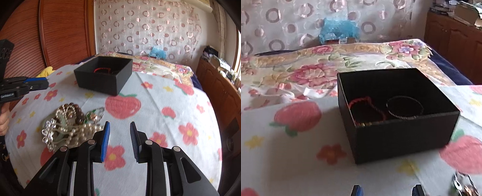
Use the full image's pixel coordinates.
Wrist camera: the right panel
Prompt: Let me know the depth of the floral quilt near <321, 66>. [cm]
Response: 116.1 centimetres

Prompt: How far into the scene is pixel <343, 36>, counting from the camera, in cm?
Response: 190.0 centimetres

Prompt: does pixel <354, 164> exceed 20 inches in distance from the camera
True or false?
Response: false

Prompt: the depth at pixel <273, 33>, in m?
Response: 1.837 metres

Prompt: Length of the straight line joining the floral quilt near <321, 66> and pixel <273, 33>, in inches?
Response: 41.3 inches

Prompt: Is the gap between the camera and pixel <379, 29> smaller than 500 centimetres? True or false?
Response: true

